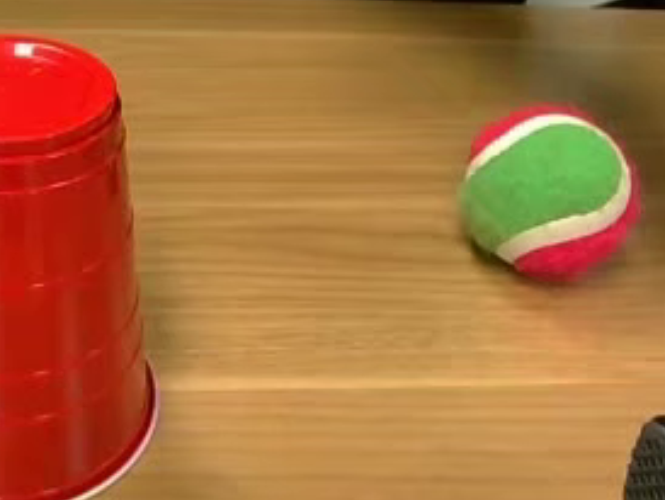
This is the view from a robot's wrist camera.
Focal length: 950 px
[request] Which of the two, pixel (251, 425) or the ball seen at (549, 192), is further from the camera? Tell me briefly.
[reply] The ball seen at (549, 192), it's more distant.
[request] How far does the camera sit from pixel (270, 307)? Round it. Tell me briefly.
[reply] Maybe 0.36 metres.
[request] Compute the depth of pixel (168, 120) in camera coordinates. Round it. Tell me briefly.
[reply] Maybe 0.46 metres.
[request] depth from camera for pixel (418, 343)
Round it. Tell me briefly.
[reply] 0.36 metres or so.
[request] what is distance of pixel (200, 498) to the camera
Round it. Tell me briefly.
[reply] 0.28 metres.
